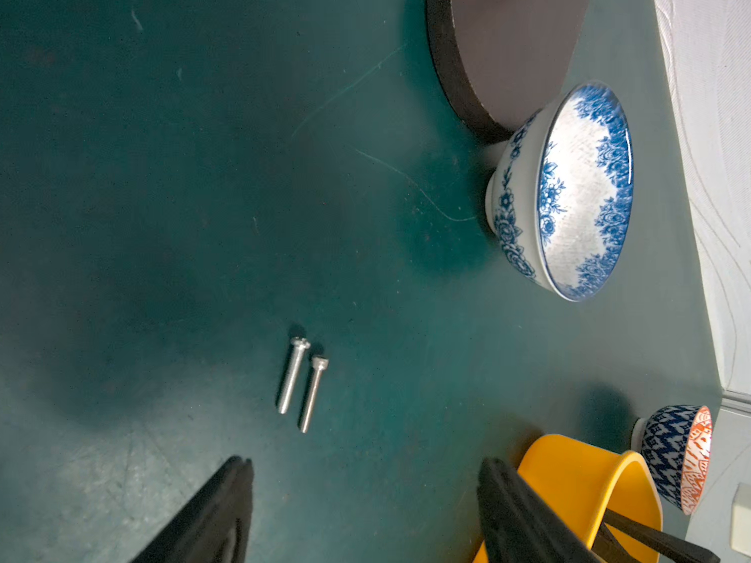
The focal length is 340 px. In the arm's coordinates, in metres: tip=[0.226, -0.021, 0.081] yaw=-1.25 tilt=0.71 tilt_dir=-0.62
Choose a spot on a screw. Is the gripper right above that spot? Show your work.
Screw: pixel (299, 344)
Going straight down, the gripper lands at: (280, 398)
Gap right in the picture ≈ 0.009 m
Gap up in the picture ≈ 0.022 m
Picture right, in the arm's axes = (cos(yaw), sin(yaw)) = (cos(-1.25), sin(-1.25)) = (0.315, -0.949)
Picture up, in the arm's axes = (-sin(yaw), cos(yaw)) = (0.949, 0.315)
Move = gap right × picture right + gap up × picture up = 0.009 × (0.315, -0.949) + 0.022 × (0.949, 0.315) = (0.024, -0.002) m
Target = tip + move = (0.226, -0.021) + (0.024, -0.002) = (0.250, -0.023) m
Distance to move = √(0.024² + (-0.002)²) = 0.024 m
Lined up (within 0.02 m)? 0.024 ≥ 0.02, so no
